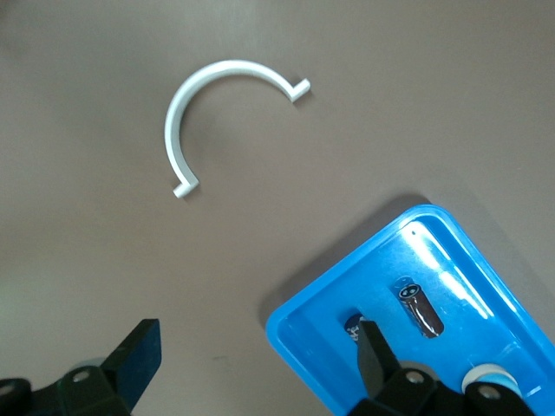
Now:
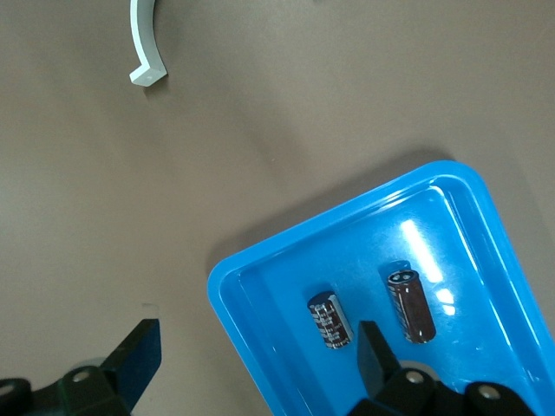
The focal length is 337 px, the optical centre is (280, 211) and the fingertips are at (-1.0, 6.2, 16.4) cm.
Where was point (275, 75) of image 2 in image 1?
[281, 166]
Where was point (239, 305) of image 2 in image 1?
[293, 341]
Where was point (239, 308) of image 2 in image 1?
[293, 343]
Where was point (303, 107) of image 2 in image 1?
[307, 185]
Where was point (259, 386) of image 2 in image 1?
[323, 400]
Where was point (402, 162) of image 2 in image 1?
[389, 209]
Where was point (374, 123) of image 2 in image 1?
[362, 185]
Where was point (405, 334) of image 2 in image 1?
[422, 333]
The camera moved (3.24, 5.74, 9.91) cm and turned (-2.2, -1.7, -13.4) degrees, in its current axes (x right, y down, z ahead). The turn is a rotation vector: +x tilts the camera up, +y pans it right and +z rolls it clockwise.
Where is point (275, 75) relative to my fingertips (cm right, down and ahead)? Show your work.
In image 1: (281, 166)
Lens distortion: small
Corrected for the turn = (281, 166) rotated by (2.2, 1.7, 13.4) degrees = (303, 155)
Parallax in y = 155 - 75 = 80 px
Pixels from centre = 155 - 211 = -56 px
Depth = (focal length * move down - pixels from centre * move ahead) / parallax = (337 * 5.74 - (-56) * 9.91) / 80 = (1934.38 - (-554.96)) / 80 = 2489.34 / 80 = 31.1 cm
Right of the camera = (x - centre x) * depth / focal length = (275 - 280) * 31.1 / 337 = -0.5 cm
Down from the camera = (y - centre y) * depth / focal length = (75 - 211) * 31.1 / 337 = -12.6 cm
Offset = (right, down, depth) - fingertips = (-0.5, -12.6, 31.1) - (-1.0, 6.2, 16.4) = (0.5, -18.8, 14.7) cm
Would the fingertips close on that exact spot? no
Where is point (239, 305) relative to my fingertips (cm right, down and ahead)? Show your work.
In image 1: (293, 341)
Lens distortion: small
Corrected for the turn = (293, 341) rotated by (2.2, 1.7, 13.4) degrees = (274, 327)
Parallax in x = 274 - 239 = 35 px
Pixels from centre = 274 - 280 = -6 px
Depth = (focal length * move right - pixels from centre * move ahead) / parallax = (337 * 3.24 - (-6) * 9.91) / 35 = (1091.88 - (-59.46)) / 35 = 1151.34 / 35 = 32.9 cm
Right of the camera = (x - centre x) * depth / focal length = (239 - 280) * 32.9 / 337 = -4.0 cm
Down from the camera = (y - centre y) * depth / focal length = (305 - 211) * 32.9 / 337 = 9.2 cm
Offset = (right, down, depth) - fingertips = (-4.0, 9.2, 32.9) - (-1.0, 6.2, 16.4) = (-3.0, 3.0, 16.5) cm
Would the fingertips close on that exact spot? no
